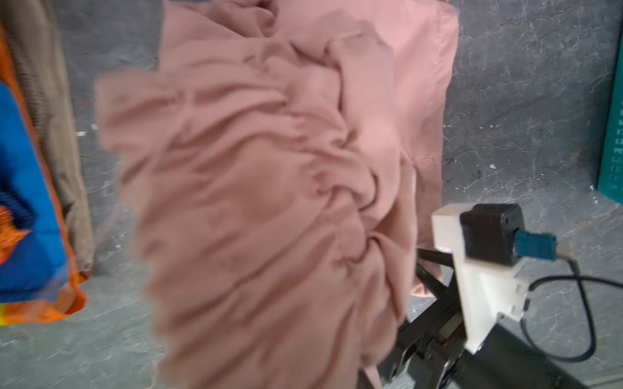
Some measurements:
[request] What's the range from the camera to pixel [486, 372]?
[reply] 14.4 cm
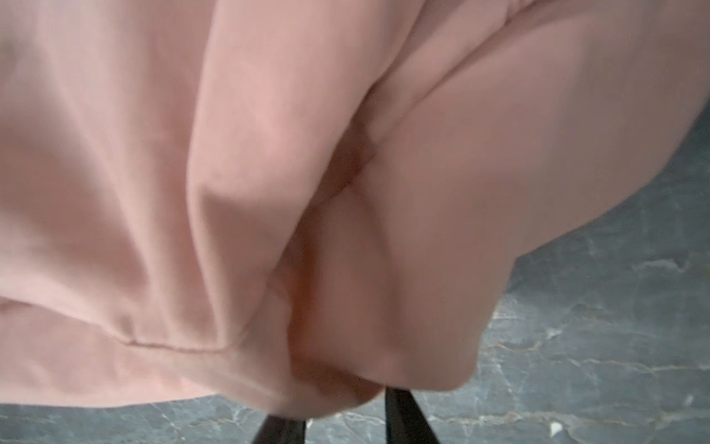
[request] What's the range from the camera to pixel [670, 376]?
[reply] 11.6 cm
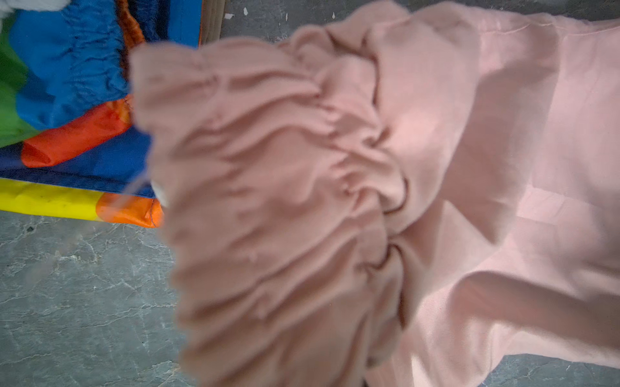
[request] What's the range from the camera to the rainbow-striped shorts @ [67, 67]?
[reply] 12.1 cm
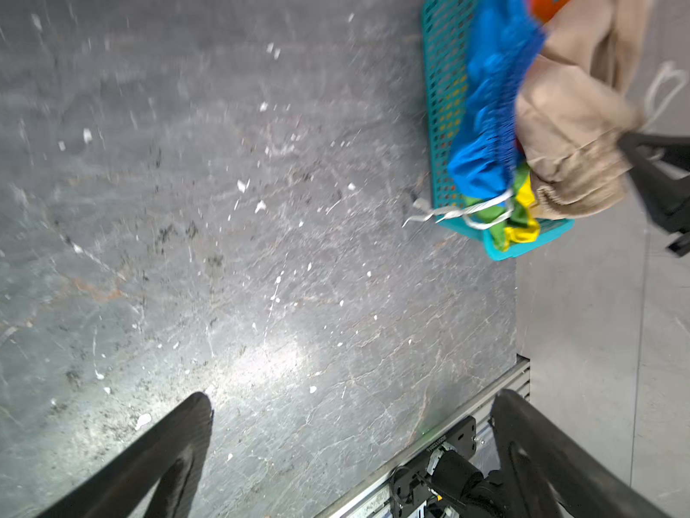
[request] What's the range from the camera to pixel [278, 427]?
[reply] 32.6 cm
